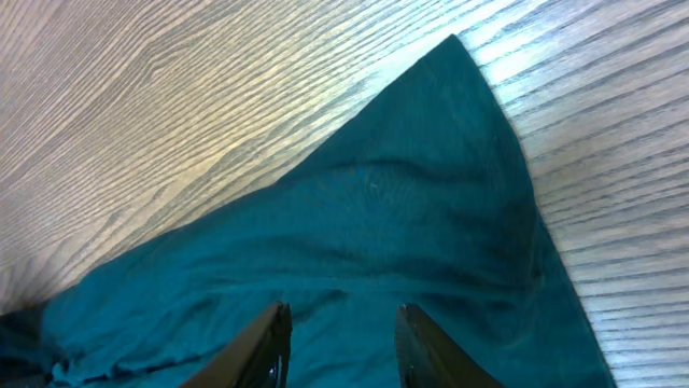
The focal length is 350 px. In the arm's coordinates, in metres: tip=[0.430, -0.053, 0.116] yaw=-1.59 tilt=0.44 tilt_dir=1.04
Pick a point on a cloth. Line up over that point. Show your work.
Cloth: at (398, 222)
Spot straight below the gripper: (419, 213)
Gap right in the picture ~ -0.012 m
Gap up in the picture ~ -0.007 m
Picture right, in the arm's axes = (cos(yaw), sin(yaw)) = (cos(-1.59), sin(-1.59)) = (-0.019, -1.000)
Picture up, in the arm's axes = (-sin(yaw), cos(yaw)) = (1.000, -0.019)
Move = gap right * picture right + gap up * picture up = -0.012 * (-0.019, -1.000) + (-0.007) * (1.000, -0.019) = (-0.007, 0.012) m
Goal = tip + move = (0.430, -0.053) + (-0.007, 0.012) = (0.423, -0.041) m
Distance to move = sqrt((-0.007)**2 + 0.012**2) = 0.014 m
Lined up already (within 0.02 m)? 0.014 < 0.02, so yes
